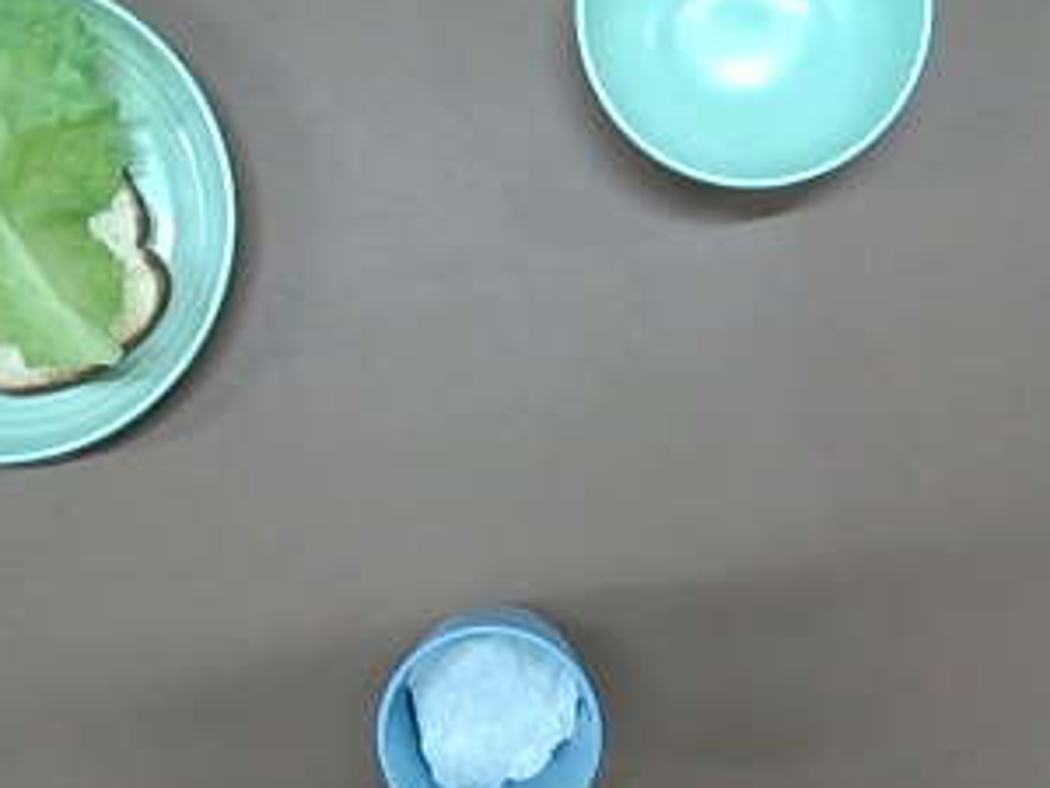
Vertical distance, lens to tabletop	0.57 m
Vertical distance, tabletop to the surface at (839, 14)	0.02 m
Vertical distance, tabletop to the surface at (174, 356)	0.02 m
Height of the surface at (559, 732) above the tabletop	0.05 m
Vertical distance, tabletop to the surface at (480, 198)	0.00 m
